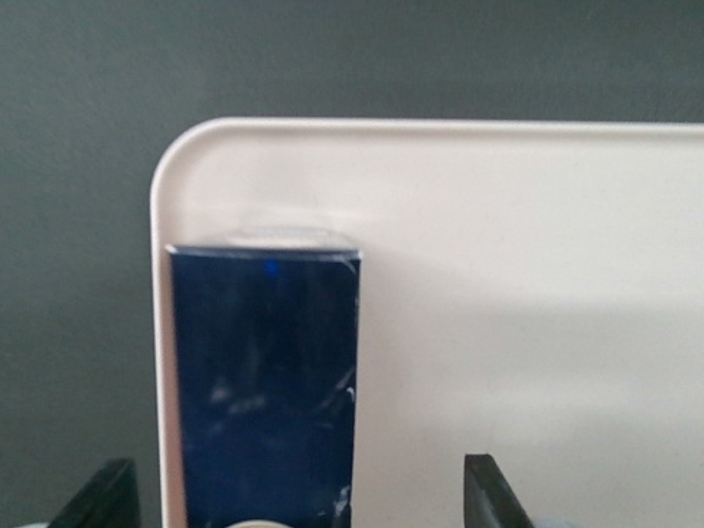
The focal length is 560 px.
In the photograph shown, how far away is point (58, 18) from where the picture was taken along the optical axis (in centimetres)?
22.8

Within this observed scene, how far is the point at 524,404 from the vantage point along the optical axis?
24.1cm

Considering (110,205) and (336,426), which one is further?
(110,205)

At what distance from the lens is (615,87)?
0.235 meters

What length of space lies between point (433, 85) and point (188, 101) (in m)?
0.102

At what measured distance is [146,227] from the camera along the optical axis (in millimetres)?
237

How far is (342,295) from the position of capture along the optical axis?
186 mm

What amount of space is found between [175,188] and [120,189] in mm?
30

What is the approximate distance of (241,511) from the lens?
0.630 ft

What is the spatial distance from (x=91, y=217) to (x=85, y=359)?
6.2 cm

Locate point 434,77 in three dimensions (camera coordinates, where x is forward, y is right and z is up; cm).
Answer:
(23.7, 3.5, 7.8)

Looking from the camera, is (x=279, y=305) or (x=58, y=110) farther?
(x=58, y=110)

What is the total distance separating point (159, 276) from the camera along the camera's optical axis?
0.228 metres

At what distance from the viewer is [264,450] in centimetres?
19.0

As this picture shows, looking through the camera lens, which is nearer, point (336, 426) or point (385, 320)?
point (336, 426)

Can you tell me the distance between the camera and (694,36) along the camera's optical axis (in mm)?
235

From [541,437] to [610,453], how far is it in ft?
0.106

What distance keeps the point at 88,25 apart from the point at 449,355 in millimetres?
203

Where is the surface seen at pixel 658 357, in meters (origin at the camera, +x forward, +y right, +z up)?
(0.242, 0.132, -0.040)

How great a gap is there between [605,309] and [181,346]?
0.173m

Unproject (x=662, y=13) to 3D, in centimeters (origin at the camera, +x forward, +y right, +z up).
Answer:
(23.4, 12.8, 10.3)
